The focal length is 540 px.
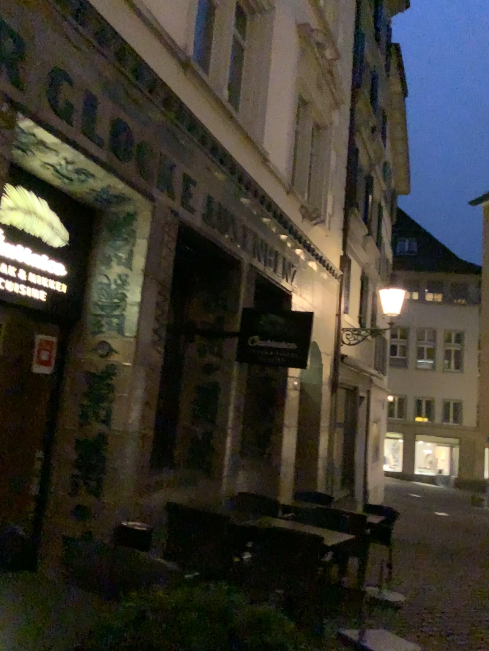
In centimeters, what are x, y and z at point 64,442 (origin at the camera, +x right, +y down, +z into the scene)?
(-141, 97, 420)

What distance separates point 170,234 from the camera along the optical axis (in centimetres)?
471

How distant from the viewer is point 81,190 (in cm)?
393

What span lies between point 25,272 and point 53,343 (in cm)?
78

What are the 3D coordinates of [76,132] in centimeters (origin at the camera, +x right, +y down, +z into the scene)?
(-112, -125, 361)

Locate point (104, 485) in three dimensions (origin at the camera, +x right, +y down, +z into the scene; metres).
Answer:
(-1.07, 1.29, 4.16)

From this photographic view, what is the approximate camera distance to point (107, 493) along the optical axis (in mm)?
4172

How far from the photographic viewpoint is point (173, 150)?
4711mm

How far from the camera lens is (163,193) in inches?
181

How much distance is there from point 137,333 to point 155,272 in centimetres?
56

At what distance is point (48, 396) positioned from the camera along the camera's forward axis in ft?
14.3

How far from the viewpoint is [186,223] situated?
4.88 metres

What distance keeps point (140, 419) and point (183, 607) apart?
9.62ft

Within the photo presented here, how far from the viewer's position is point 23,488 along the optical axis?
4402mm

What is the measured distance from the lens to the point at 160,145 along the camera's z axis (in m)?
4.54
